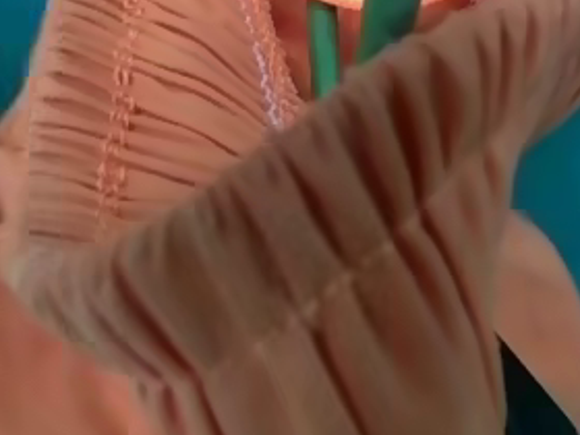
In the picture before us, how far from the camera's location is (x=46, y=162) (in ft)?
0.282

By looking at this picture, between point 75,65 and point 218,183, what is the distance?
0.142 ft

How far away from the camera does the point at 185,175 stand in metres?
0.094

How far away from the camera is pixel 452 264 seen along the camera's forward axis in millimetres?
64

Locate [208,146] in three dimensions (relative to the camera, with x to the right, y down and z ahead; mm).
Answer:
(-10, -9, 97)

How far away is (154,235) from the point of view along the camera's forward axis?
6.0cm

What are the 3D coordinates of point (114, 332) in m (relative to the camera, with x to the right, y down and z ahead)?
(-0.014, 0.009, 0.063)

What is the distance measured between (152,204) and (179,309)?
0.029 metres

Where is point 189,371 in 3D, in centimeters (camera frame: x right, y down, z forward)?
(-0.8, 1.2, 6.3)

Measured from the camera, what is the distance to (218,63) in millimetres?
104

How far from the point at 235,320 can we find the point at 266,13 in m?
0.056

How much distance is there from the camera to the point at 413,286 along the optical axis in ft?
0.207

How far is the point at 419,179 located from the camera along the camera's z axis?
63 mm

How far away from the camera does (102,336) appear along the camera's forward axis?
0.064 m

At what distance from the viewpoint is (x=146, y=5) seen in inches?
4.06

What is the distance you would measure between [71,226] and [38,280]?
16mm
